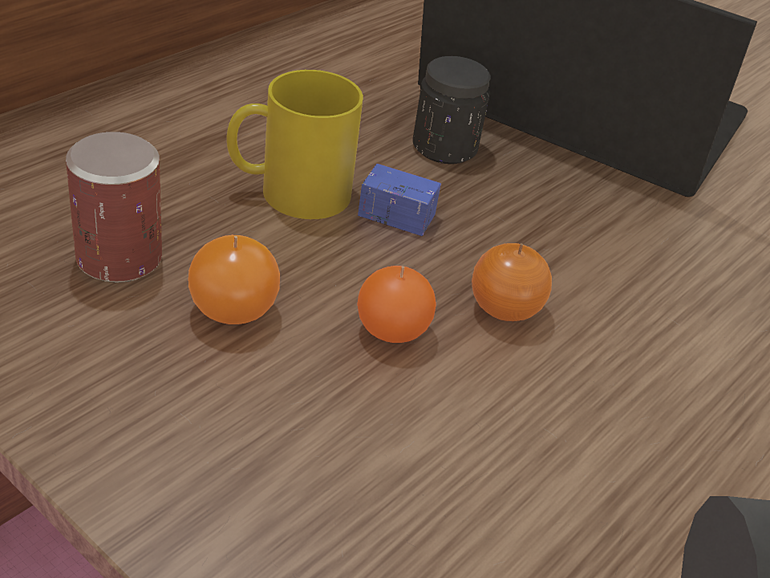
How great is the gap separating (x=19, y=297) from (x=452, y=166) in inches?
18.24

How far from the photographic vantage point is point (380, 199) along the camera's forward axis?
0.959m

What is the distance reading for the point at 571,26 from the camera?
1.017m

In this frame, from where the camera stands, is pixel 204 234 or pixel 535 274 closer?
pixel 535 274

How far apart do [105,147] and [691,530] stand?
21.70 inches

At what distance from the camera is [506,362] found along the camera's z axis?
848mm

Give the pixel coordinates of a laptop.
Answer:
(605, 76)

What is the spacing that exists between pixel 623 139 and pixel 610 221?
0.341 feet

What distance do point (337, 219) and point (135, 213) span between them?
219 mm

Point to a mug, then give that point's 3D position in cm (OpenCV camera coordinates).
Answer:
(305, 143), at (-7.2, -13.2, 91.2)

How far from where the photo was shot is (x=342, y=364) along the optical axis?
822 mm

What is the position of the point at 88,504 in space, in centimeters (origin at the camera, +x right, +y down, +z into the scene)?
(-20.3, 14.8, 68.9)

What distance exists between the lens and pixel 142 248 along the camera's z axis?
0.849 meters

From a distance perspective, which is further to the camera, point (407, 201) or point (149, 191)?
point (407, 201)

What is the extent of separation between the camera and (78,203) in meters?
0.816

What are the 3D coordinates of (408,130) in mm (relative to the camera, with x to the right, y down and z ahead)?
(26, -176, 1114)

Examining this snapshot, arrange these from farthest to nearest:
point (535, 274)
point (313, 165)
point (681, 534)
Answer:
point (313, 165), point (535, 274), point (681, 534)

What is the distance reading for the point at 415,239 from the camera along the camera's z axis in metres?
0.963

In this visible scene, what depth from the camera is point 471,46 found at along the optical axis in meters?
1.100
